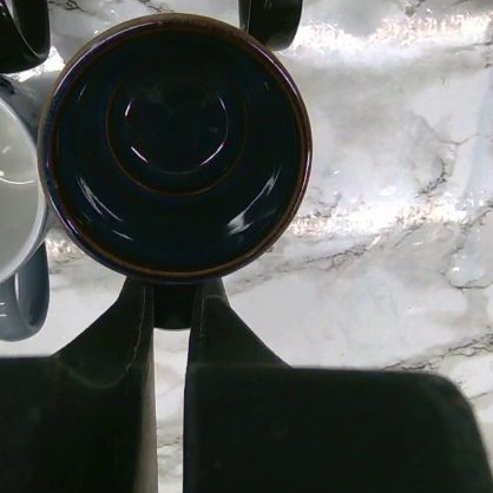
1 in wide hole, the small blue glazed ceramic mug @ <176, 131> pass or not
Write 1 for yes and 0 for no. 0
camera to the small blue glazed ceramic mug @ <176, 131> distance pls The small blue glazed ceramic mug @ <176, 131> sits about 11.6 cm away.
